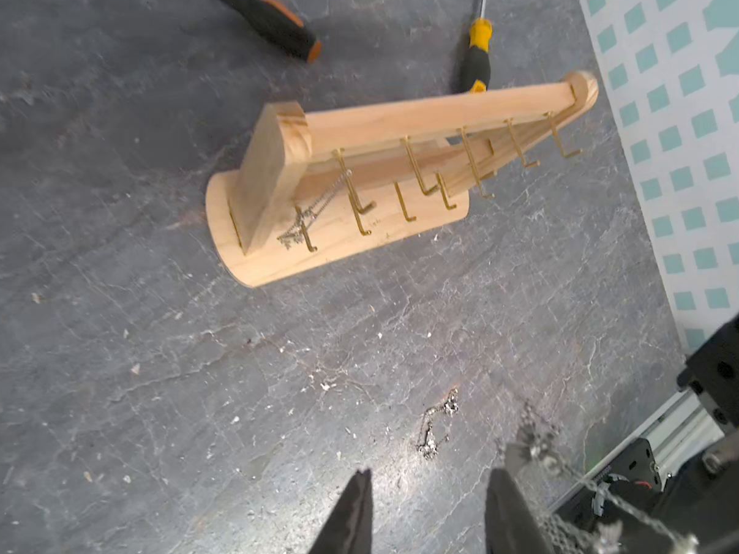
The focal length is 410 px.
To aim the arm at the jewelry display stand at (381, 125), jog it 0.9 inches left and 2.2 inches up.
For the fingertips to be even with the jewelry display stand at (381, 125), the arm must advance 5.8 inches.
